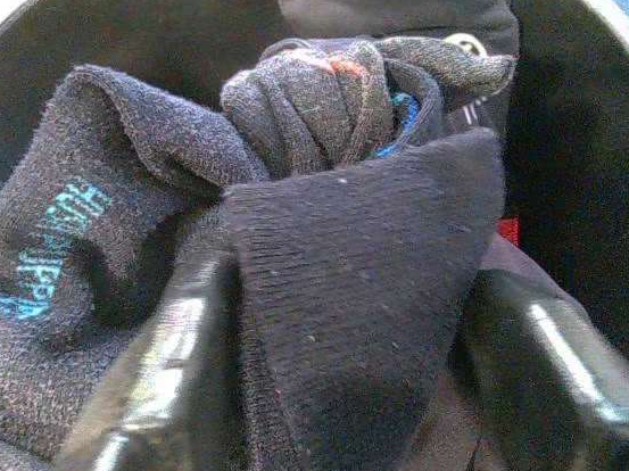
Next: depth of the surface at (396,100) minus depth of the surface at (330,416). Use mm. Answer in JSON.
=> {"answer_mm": 55}
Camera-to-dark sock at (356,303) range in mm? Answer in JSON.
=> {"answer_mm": 81}
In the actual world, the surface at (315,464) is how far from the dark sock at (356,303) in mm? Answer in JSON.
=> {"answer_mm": 29}
